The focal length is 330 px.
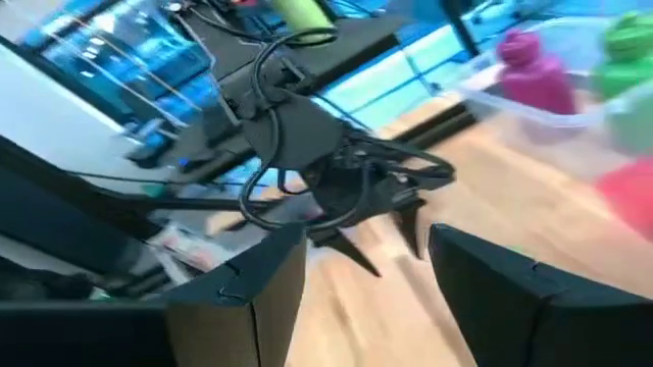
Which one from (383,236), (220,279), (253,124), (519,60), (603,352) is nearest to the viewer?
(603,352)

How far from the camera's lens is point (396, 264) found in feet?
1.531

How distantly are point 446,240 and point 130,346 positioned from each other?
0.077m

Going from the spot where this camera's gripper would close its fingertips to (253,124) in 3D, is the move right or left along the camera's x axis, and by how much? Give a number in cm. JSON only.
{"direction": "left", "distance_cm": 6.8}

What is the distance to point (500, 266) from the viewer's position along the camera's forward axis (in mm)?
74

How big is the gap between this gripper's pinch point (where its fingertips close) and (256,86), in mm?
188

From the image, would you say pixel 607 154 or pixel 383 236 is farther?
pixel 383 236

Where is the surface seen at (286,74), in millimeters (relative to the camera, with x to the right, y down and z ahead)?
(-33, -84, 261)

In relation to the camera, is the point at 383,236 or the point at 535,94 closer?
the point at 535,94

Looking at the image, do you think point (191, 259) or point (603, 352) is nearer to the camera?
point (603, 352)

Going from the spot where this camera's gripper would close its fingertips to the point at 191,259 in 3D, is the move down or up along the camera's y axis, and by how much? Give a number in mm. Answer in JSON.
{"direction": "down", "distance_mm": 136}

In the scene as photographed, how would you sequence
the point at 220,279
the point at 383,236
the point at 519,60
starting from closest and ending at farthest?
the point at 220,279, the point at 519,60, the point at 383,236

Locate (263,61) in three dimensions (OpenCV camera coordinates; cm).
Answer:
(-5.0, -9.5, 26.3)

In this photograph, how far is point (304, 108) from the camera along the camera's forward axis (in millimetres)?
259

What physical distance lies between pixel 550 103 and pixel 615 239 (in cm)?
15.6

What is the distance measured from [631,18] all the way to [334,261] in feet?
1.476

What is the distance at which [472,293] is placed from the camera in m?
0.074

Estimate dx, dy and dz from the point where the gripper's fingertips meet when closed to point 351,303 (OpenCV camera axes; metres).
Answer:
(0.020, 0.143, 0.354)

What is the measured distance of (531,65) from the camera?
373mm

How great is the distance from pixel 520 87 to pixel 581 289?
14.96 inches

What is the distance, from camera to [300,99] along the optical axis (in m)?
0.257

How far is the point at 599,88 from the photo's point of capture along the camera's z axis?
350mm

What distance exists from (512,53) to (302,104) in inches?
10.29

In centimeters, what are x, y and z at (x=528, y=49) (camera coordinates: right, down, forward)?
(21.6, -14.6, 36.4)

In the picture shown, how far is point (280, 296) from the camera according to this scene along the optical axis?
0.064m

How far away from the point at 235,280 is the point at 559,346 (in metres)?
0.056

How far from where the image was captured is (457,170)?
53.1cm
